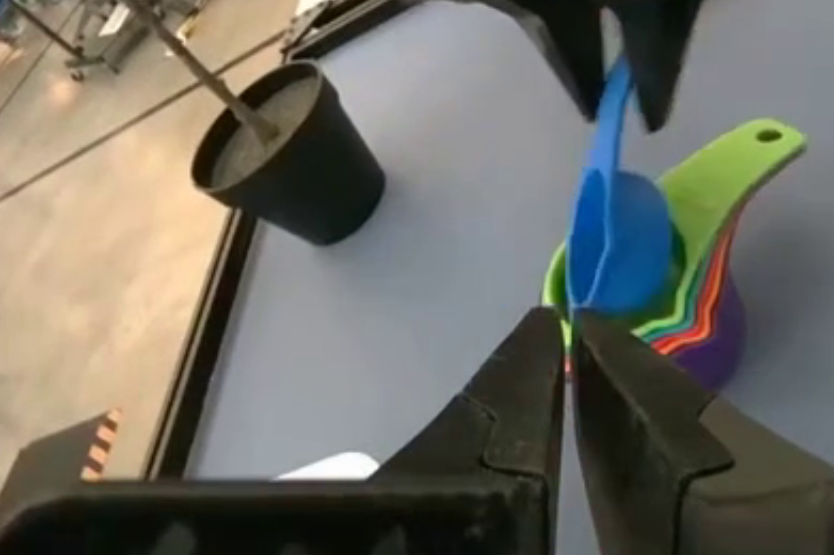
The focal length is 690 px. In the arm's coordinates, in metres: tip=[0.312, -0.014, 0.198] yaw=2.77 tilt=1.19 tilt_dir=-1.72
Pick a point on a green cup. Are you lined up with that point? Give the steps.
Green cup: pixel (728, 176)
Spot straight below the gripper: below the image
Offset right in the image ≈ 0.024 m
Offset up in the image ≈ 0.159 m
Image right, in the arm's axes = (cos(yaw), sin(yaw)) = (cos(2.77), sin(2.77)) = (-0.932, 0.363)
Image up, in the arm's axes = (-sin(yaw), cos(yaw)) = (-0.363, -0.932)
Move = offset right × image right + offset up × image up = 0.024 × (-0.932, 0.363) + 0.159 × (-0.363, -0.932) = (-0.080, -0.139) m
Goal = tip + move = (0.312, -0.014) + (-0.080, -0.139) = (0.232, -0.153) m
Length of the move = √((-0.080)² + (-0.139)²) = 0.160 m
Lined up (within 0.02 m)? 0.160 ≥ 0.02, so no
